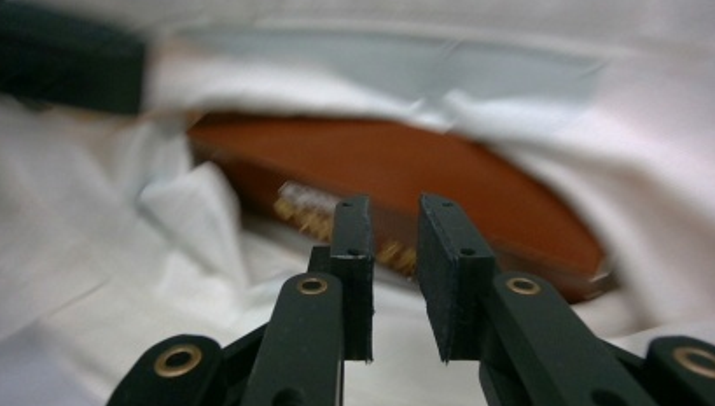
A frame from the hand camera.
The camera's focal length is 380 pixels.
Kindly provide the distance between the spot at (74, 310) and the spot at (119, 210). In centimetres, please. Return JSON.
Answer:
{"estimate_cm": 5.0}
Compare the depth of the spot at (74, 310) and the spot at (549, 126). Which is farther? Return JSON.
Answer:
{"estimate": "spot at (74, 310)"}
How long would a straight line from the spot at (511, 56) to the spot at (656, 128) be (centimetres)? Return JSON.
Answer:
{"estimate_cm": 5.7}
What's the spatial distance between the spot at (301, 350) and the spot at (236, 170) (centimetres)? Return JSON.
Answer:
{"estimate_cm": 14.4}
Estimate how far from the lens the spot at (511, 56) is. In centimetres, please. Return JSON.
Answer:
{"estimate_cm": 14.6}
